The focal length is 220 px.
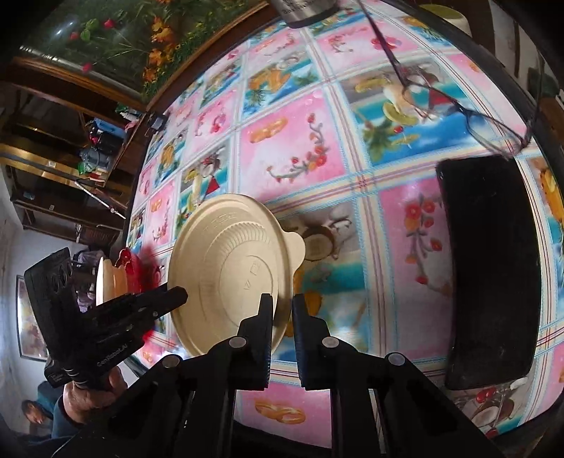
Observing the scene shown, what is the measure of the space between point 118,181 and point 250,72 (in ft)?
7.281

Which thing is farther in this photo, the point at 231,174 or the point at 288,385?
the point at 231,174

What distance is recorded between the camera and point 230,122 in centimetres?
30.2

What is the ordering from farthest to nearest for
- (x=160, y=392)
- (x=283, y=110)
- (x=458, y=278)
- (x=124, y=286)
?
(x=124, y=286), (x=283, y=110), (x=458, y=278), (x=160, y=392)

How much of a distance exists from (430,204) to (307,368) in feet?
0.458

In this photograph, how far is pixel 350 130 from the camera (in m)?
0.180

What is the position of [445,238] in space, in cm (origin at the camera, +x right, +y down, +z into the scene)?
(11.8, -0.2, 12.0)

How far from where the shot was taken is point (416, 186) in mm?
138

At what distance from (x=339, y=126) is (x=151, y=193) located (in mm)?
441

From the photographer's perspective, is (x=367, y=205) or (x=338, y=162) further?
(x=338, y=162)

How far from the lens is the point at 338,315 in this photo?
0.155 metres

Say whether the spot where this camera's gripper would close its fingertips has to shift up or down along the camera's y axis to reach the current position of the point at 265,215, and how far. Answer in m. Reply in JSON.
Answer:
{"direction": "up", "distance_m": 0.055}

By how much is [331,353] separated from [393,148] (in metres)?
0.165

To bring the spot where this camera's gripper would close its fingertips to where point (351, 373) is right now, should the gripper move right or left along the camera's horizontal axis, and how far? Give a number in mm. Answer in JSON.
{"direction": "right", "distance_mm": 23}

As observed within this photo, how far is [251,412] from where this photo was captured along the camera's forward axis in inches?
6.78

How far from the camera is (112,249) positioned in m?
3.387

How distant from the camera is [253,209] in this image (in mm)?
159

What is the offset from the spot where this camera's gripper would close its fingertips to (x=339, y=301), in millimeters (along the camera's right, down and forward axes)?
(45, 9, 28)

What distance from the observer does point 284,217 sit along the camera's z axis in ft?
0.669

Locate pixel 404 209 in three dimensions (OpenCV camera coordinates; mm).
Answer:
(94, -24, 142)

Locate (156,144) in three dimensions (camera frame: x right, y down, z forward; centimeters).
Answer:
(-37.9, -30.1, 54.3)

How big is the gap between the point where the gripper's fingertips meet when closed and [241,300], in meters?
0.077

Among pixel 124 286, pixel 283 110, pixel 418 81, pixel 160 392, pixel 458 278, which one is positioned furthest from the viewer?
pixel 124 286

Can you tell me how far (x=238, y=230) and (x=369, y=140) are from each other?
14.8 cm

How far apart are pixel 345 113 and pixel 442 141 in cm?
10.2

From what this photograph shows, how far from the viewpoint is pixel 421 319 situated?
0.119 metres

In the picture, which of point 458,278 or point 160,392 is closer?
point 160,392
